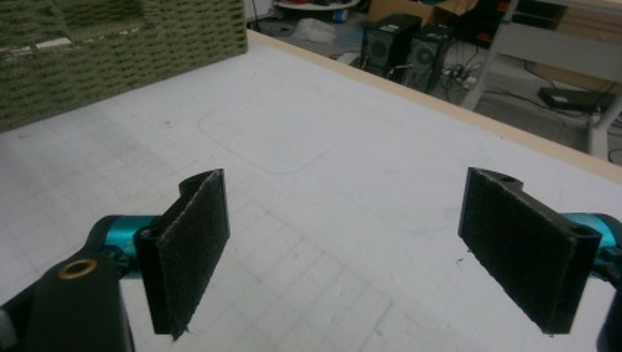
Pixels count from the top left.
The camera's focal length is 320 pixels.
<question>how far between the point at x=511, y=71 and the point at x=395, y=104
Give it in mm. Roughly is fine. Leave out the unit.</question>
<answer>2303</answer>
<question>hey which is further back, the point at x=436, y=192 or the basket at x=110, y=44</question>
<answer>basket at x=110, y=44</answer>
